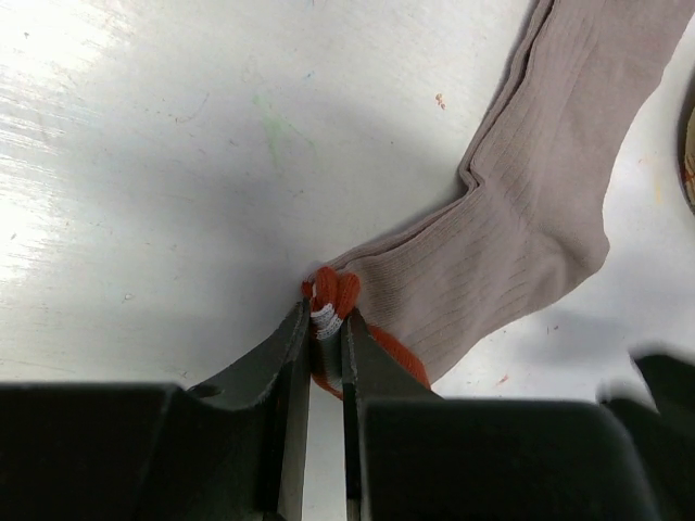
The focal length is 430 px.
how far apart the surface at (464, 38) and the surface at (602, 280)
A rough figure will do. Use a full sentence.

The distance separating the surface at (464, 38) and the surface at (602, 280) is roughly 162 millimetres.

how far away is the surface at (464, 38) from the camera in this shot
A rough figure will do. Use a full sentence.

The camera sees the surface at (464, 38) at a depth of 151 millimetres.

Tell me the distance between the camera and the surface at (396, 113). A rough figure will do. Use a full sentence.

The surface at (396, 113) lies at roughly 149 millimetres from the camera.

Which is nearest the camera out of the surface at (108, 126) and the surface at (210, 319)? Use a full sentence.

Of the surface at (108, 126) and the surface at (210, 319), the camera is closer to the surface at (108, 126).

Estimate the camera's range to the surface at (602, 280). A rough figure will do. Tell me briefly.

The surface at (602, 280) is at a depth of 238 millimetres.

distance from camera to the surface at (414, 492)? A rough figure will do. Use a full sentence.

The surface at (414, 492) has a depth from the camera of 30 millimetres.

